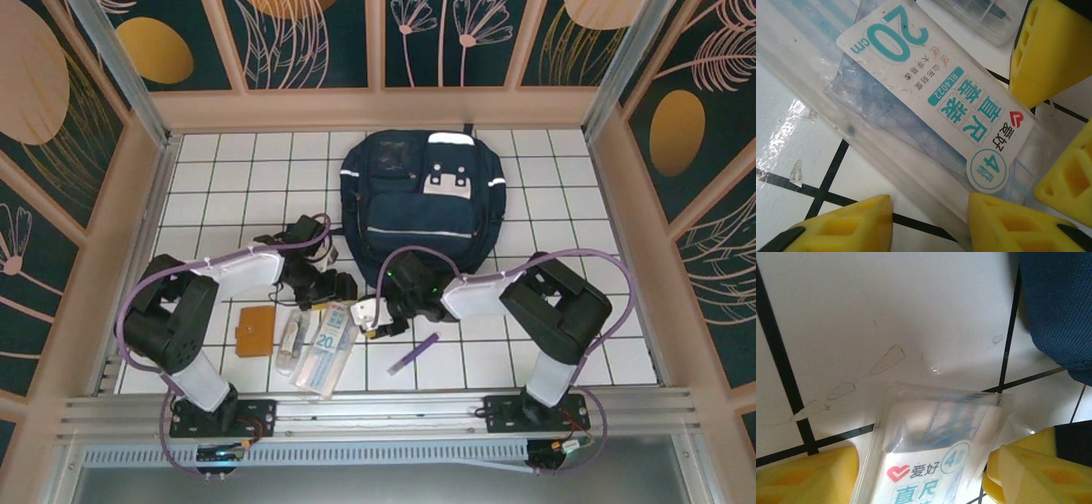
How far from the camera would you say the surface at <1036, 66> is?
I'd estimate 0.11 m.
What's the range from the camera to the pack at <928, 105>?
That's 0.11 m.
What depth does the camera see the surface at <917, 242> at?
The depth is 0.09 m.
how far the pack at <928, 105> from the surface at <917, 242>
Close to 0.07 m.
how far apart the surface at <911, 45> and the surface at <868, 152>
Somewhere around 0.06 m.
